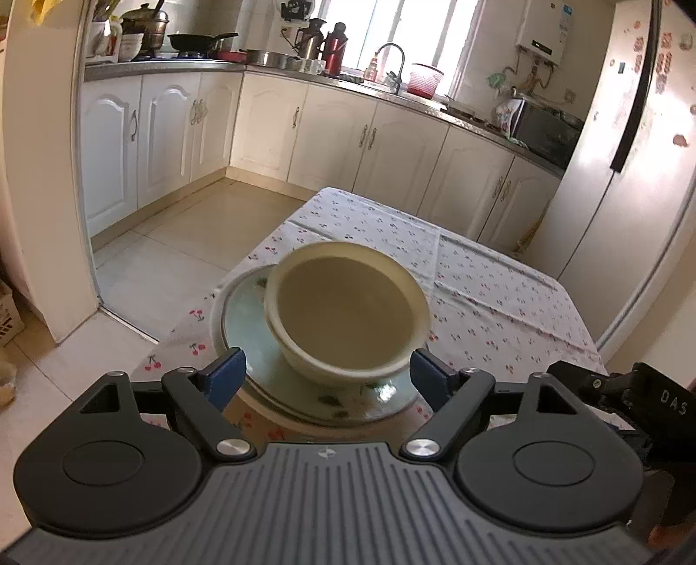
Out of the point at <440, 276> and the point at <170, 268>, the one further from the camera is the point at <170, 268>.
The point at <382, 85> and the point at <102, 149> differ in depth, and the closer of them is the point at <102, 149>.
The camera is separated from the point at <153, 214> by 49.6 inches.
